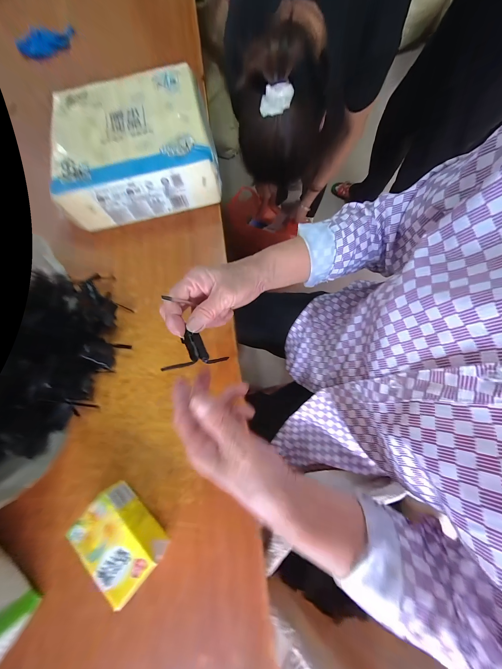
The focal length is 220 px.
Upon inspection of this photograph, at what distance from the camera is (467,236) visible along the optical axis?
17.2 centimetres

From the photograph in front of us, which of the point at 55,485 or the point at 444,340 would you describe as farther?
the point at 55,485

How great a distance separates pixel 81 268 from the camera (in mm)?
418

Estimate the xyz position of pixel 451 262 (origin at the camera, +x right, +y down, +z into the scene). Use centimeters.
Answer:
(16.8, -6.0, 18.1)

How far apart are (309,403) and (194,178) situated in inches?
17.61

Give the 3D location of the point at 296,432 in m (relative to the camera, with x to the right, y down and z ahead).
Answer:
(0.087, 0.188, 0.414)

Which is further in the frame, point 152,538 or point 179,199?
point 179,199

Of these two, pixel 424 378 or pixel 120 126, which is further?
pixel 120 126

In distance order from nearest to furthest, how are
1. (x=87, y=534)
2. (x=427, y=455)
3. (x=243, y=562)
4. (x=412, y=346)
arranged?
(x=427, y=455) < (x=412, y=346) < (x=87, y=534) < (x=243, y=562)

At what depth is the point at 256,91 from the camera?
14.42 inches

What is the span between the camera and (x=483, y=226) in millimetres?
164

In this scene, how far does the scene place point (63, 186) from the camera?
37.1cm

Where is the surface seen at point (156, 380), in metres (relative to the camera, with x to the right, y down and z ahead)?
(-0.157, 0.076, 0.360)

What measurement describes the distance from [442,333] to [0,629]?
56.7cm

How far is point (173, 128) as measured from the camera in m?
0.39

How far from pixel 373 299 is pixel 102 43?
4.770ft

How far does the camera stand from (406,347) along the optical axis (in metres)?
0.21

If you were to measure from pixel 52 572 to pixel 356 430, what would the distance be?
0.46 m

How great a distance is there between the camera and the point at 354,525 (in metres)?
0.21

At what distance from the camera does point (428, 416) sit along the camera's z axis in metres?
0.18

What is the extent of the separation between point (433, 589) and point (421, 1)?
2.03 m

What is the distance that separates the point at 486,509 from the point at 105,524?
37.8cm

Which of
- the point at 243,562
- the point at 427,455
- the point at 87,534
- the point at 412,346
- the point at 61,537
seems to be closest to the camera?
the point at 427,455
